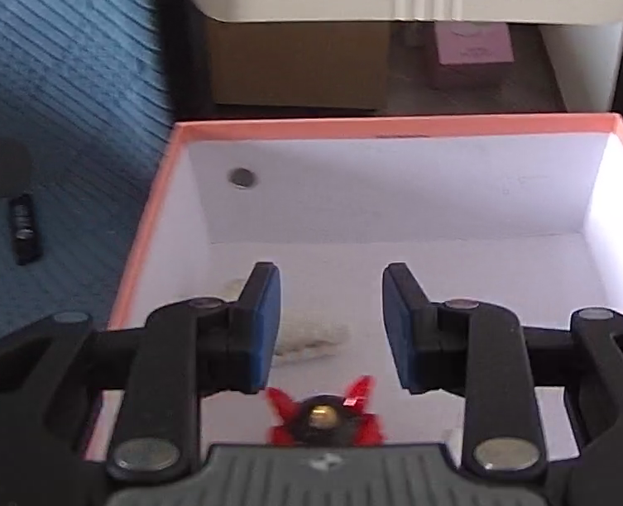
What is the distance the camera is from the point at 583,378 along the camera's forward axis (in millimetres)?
81

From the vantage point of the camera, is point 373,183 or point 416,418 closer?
point 416,418

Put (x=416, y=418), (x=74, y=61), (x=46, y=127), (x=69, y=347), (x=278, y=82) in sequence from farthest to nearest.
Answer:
(x=278, y=82) > (x=46, y=127) > (x=74, y=61) > (x=416, y=418) > (x=69, y=347)

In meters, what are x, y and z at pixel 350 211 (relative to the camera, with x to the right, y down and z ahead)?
(0.028, -0.030, 0.441)

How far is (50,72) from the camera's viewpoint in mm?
419

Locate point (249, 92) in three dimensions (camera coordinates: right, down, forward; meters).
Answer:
(-0.115, -0.293, 1.080)

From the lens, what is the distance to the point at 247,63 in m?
1.04

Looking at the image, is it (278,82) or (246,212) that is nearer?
(246,212)

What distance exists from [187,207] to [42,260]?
15.8cm

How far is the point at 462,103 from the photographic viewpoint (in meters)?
1.17

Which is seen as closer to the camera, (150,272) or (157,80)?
(150,272)

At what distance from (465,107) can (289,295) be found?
2.814 feet

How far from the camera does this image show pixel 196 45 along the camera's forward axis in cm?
36.9

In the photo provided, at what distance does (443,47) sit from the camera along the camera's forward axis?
3.659ft

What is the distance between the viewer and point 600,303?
0.41m

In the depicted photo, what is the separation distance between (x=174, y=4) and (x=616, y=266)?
0.34 meters

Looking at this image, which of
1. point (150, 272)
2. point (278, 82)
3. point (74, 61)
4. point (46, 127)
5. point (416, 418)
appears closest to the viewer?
point (150, 272)

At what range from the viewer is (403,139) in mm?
389

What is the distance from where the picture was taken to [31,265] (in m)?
0.46

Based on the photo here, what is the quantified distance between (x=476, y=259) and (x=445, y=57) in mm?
778

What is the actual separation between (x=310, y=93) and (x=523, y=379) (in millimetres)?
1051

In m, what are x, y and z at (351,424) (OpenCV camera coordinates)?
(0.018, 0.083, 0.284)
